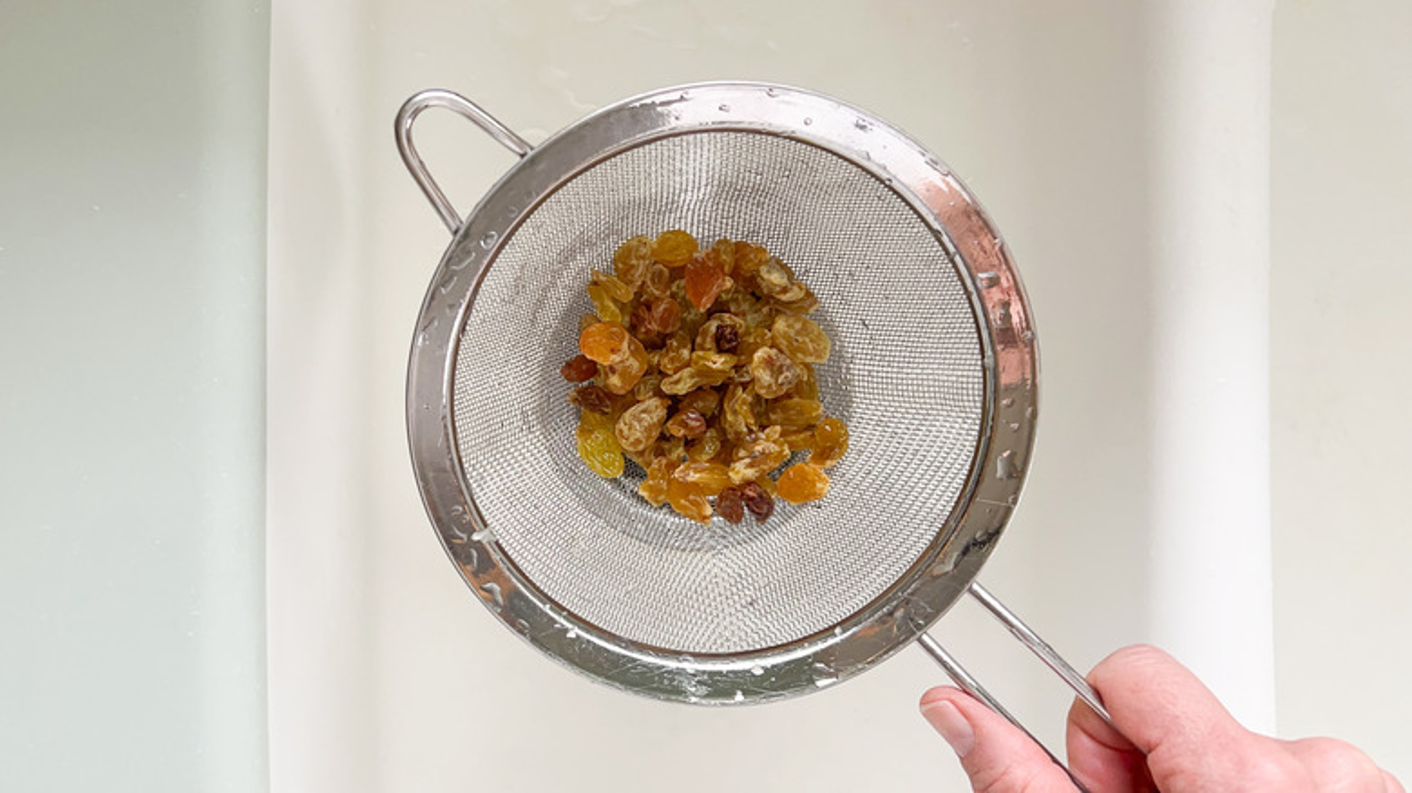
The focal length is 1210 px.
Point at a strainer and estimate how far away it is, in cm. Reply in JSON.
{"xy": [875, 377], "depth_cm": 31.6}
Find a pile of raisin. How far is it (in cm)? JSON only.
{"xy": [705, 379], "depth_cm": 29.5}
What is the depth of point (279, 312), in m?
0.31
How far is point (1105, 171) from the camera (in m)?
0.33
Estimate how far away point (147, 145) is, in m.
0.30
